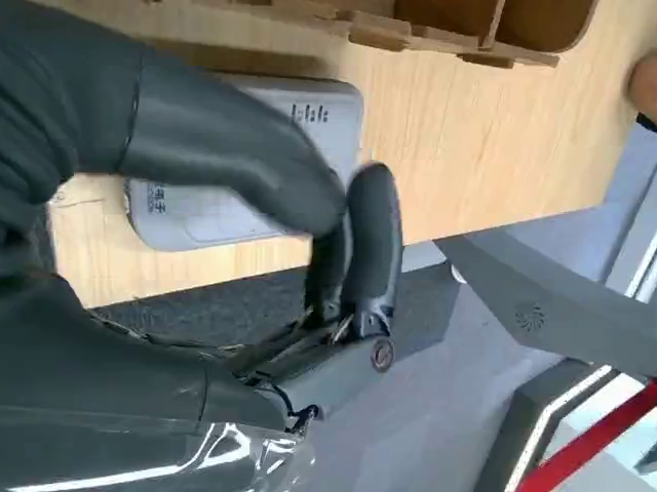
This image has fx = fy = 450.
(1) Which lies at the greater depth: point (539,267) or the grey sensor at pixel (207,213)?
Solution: point (539,267)
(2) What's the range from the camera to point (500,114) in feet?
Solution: 1.3
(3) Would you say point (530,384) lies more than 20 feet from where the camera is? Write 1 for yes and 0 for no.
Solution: 0
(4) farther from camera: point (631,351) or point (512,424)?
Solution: point (512,424)
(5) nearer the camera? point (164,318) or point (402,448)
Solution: point (164,318)
